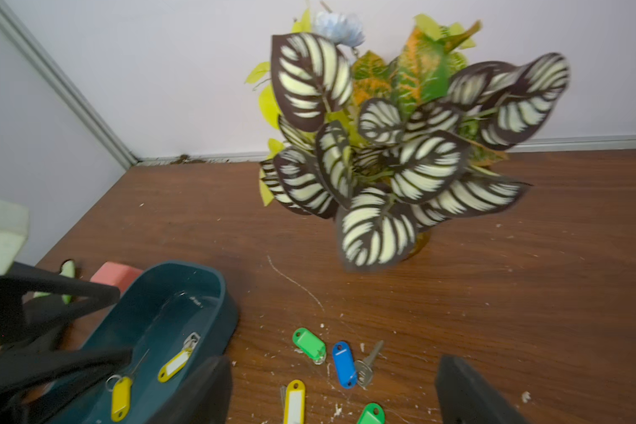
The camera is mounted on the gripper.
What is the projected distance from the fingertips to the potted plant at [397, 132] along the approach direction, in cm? 12.1 cm
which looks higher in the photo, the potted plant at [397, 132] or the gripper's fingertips the potted plant at [397, 132]
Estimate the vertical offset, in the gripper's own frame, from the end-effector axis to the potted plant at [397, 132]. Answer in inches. up 2.0 in
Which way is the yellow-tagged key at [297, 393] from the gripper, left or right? left
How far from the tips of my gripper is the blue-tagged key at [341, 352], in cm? 26.5 cm
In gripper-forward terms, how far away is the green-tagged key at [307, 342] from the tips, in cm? 19.1 cm
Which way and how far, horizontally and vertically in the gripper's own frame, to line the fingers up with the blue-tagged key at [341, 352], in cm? right 2.0 cm and down 20.2 cm
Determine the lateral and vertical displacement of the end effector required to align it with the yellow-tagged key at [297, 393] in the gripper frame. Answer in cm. left 3.2 cm and down 22.9 cm
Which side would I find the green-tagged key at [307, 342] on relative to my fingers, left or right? left
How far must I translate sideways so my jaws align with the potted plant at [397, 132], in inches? right 1.8 in
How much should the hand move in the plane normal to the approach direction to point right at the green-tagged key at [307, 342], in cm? left 2.2 cm and down 21.0 cm
